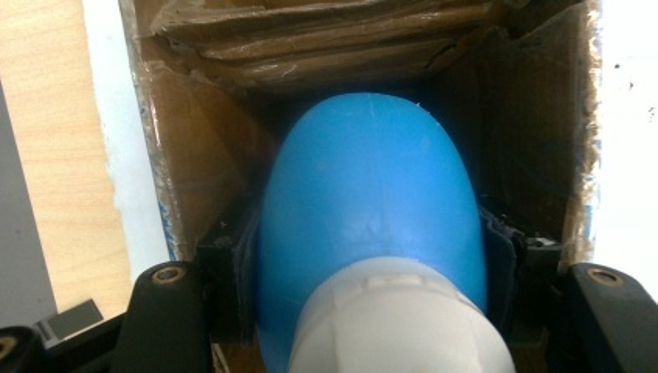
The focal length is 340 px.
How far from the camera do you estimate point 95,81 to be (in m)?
0.254

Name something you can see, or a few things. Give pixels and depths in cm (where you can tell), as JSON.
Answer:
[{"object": "ribbed white cap", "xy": [399, 319]}, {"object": "open cardboard box", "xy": [193, 156], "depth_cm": 9.5}, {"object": "blue bottle", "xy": [371, 210], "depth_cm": 7.3}]

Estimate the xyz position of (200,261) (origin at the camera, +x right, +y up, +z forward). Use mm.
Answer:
(-27, -16, 70)

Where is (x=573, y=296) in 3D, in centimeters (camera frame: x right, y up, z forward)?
(4.7, -2.1, 6.4)

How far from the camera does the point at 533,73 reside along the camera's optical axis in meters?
0.091

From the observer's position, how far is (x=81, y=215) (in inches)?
10.90

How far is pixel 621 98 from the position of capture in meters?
0.235

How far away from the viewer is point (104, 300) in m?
0.287

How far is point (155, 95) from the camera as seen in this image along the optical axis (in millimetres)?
81

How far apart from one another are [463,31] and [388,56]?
0.030 meters

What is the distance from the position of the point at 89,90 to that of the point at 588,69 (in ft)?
1.036

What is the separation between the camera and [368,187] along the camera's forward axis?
0.075 m

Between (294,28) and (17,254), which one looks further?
(17,254)

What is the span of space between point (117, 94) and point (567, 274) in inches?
11.48

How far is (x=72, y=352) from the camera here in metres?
0.060

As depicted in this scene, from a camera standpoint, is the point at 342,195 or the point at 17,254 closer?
the point at 342,195

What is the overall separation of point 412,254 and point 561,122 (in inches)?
2.01

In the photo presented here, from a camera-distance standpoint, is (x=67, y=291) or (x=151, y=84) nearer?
(x=151, y=84)
